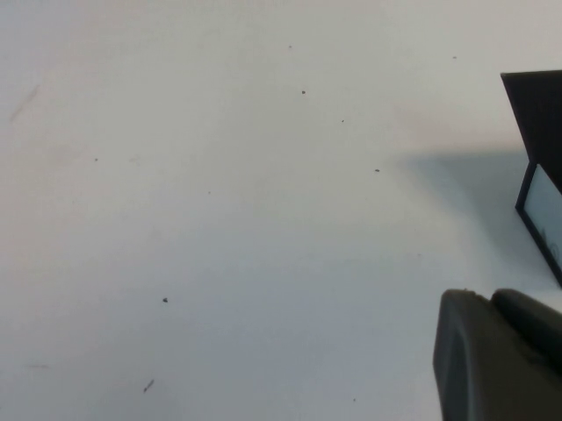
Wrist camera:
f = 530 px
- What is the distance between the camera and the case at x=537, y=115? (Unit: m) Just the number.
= 0.294
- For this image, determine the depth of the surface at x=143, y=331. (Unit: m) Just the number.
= 0.281
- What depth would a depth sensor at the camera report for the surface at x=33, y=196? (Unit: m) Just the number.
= 0.363
